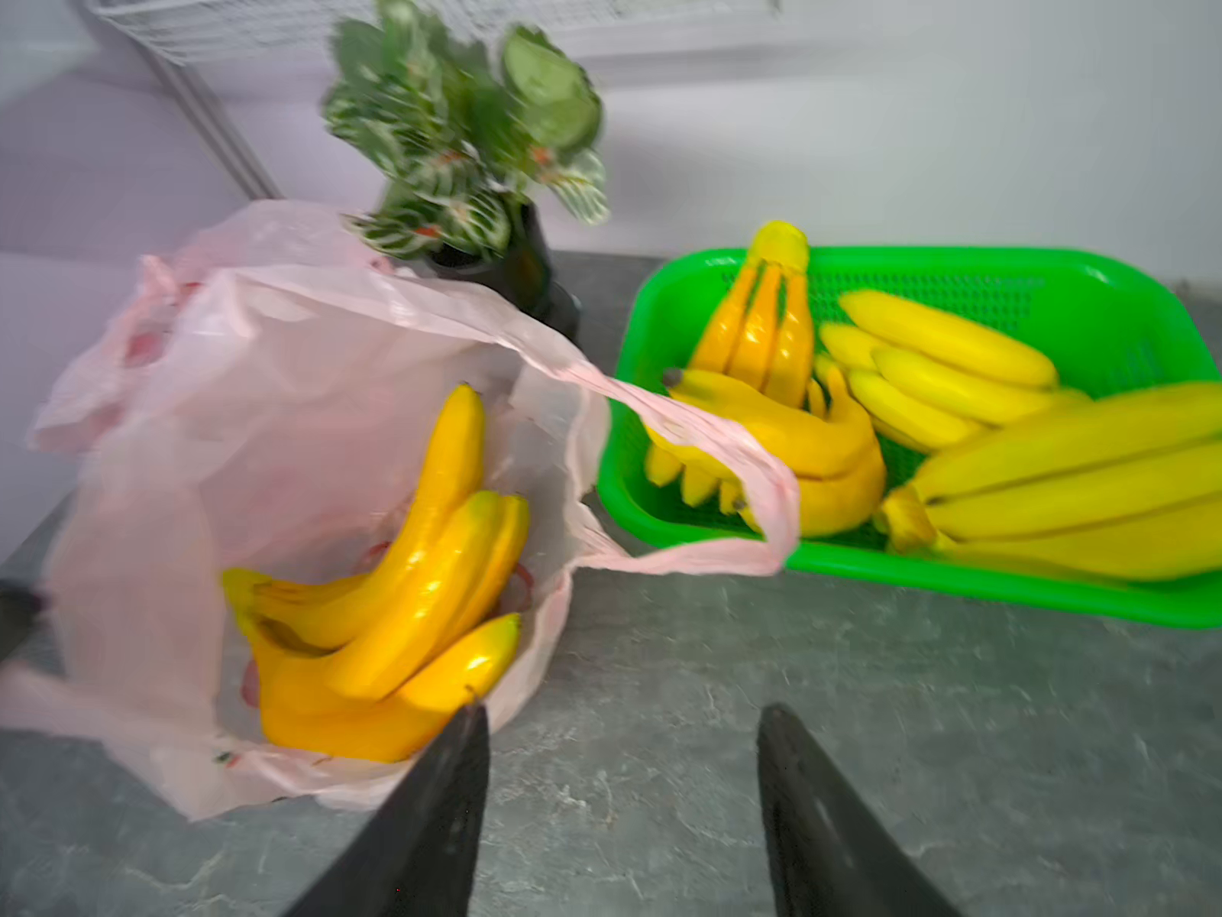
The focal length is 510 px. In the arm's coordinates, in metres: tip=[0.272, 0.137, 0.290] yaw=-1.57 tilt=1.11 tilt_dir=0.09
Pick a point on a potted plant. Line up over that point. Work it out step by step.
Potted plant: pixel (463, 135)
Spot straight below the gripper: (699, 819)
Error right in the image ≈ -0.098 m
Error up in the image ≈ 0.298 m
Image right, in the arm's axes = (cos(yaw), sin(yaw)) = (cos(-1.57), sin(-1.57)) = (0.001, -1.000)
Image up, in the arm's axes = (-sin(yaw), cos(yaw)) = (1.000, 0.001)
Move = error right × image right + error up × image up = -0.098 × (0.001, -1.000) + 0.298 × (1.000, 0.001) = (0.298, 0.098) m
New position = tip + move = (0.272, 0.137) + (0.298, 0.098) = (0.570, 0.235) m
Length of the move = √(0.298² + 0.098²) = 0.314 m
Lined up already (within 0.02 m)? 0.314 ≥ 0.02, so no
